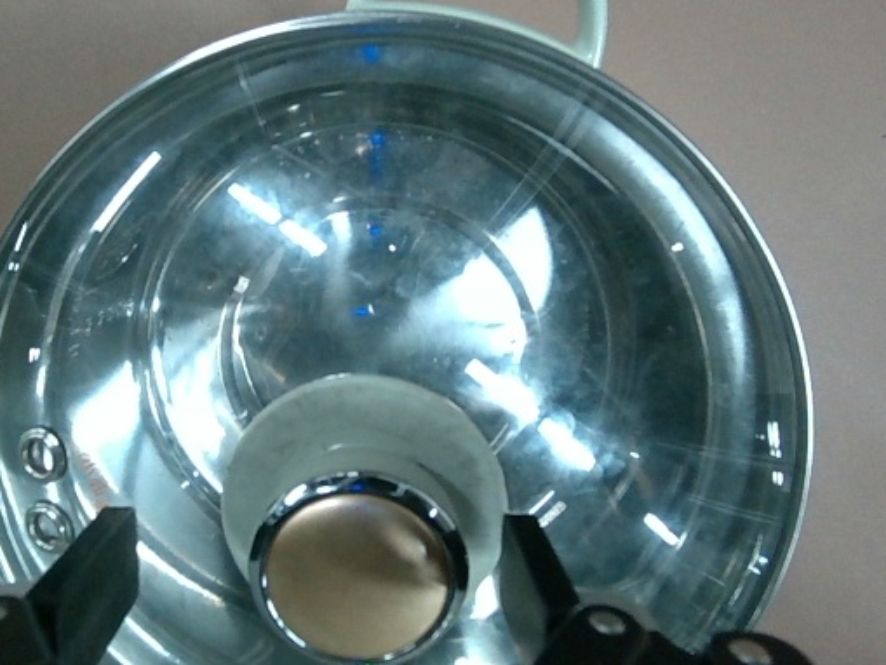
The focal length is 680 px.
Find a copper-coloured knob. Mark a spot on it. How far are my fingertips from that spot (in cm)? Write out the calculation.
Where the fingertips would meet: at (319, 553), depth ≈ 16.4 cm
Copper-coloured knob: at (361, 566), depth ≈ 14.1 cm
Forward = object depth - fingertip depth = 14.1 - 16.4 = -2.3 cm
Right of the fingertips ≈ 1.0 cm
Down from the fingertips ≈ -0.6 cm
Distance = sqrt(forward^2 + right^2 + down^2) = sqrt((-2.3)^2 + 1.0^2 + (-0.6)^2) = 2.6 cm
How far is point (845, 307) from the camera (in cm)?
31.3
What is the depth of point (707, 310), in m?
0.188
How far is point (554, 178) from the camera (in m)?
0.205
